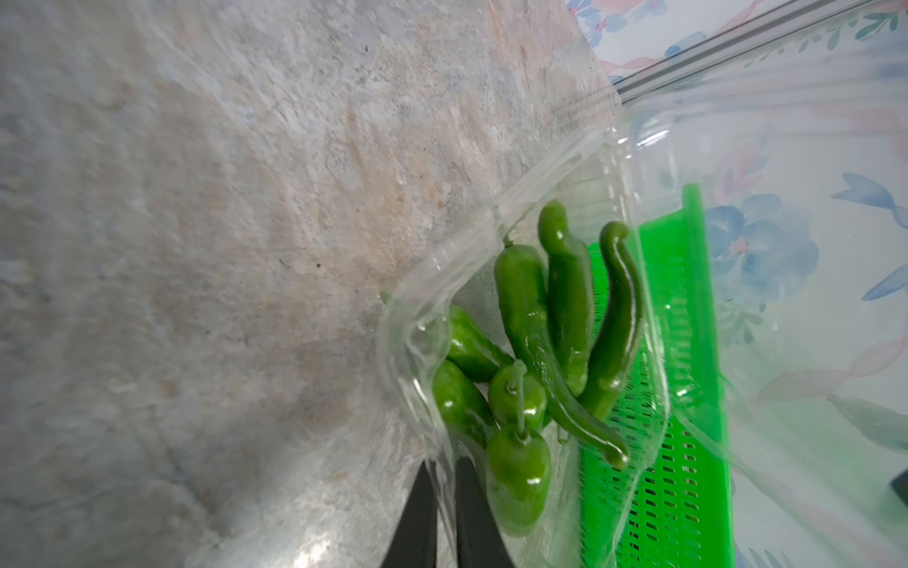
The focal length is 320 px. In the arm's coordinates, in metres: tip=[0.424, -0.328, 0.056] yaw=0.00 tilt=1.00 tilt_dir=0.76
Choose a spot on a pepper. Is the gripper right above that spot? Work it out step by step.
Pepper: at (572, 300)
Spot straight below the gripper: (368, 441)
Gap right in the picture ≈ 0.054 m
Gap up in the picture ≈ 0.050 m
Picture right, in the arm's axes = (cos(yaw), sin(yaw)) = (cos(0.00), sin(0.00)) = (1.000, 0.000)
Picture up, in the arm's axes = (-sin(yaw), cos(yaw)) = (0.000, 1.000)
Move = gap right × picture right + gap up × picture up = 0.054 × (1.000, 0.000) + 0.050 × (0.000, 1.000) = (0.054, 0.050) m
Goal = tip + move = (0.424, -0.328) + (0.054, 0.050) = (0.478, -0.278) m
Distance to move = √(0.054² + 0.050²) = 0.074 m
Lined up (within 0.02 m)? 0.074 ≥ 0.02, so no
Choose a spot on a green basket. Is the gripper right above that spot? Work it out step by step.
Green basket: at (679, 515)
Spot straight below the gripper: (368, 441)
Gap right in the picture ≈ 0.203 m
Gap up in the picture ≈ -0.075 m
Picture right, in the arm's axes = (cos(yaw), sin(yaw)) = (cos(0.00), sin(0.00)) = (1.000, 0.000)
Picture up, in the arm's axes = (-sin(yaw), cos(yaw)) = (0.000, 1.000)
Move = gap right × picture right + gap up × picture up = 0.203 × (1.000, 0.000) + (-0.075) × (0.000, 1.000) = (0.203, -0.075) m
Goal = tip + move = (0.424, -0.328) + (0.203, -0.075) = (0.627, -0.403) m
Distance to move = √(0.203² + (-0.075)²) = 0.216 m
Lined up (within 0.02 m)? 0.216 ≥ 0.02, so no
